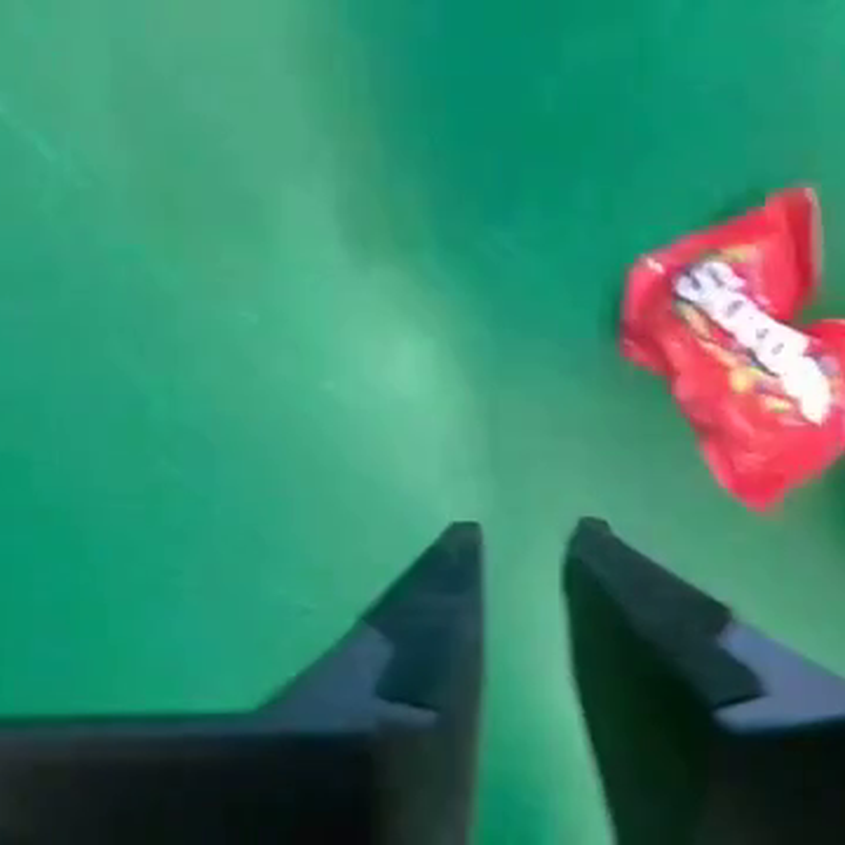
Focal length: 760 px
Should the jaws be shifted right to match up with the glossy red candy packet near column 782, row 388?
Yes.

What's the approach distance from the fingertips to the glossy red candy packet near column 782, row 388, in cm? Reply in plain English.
Along the tool axis, the glossy red candy packet near column 782, row 388 sits beyond the tool tip by 9.7cm.

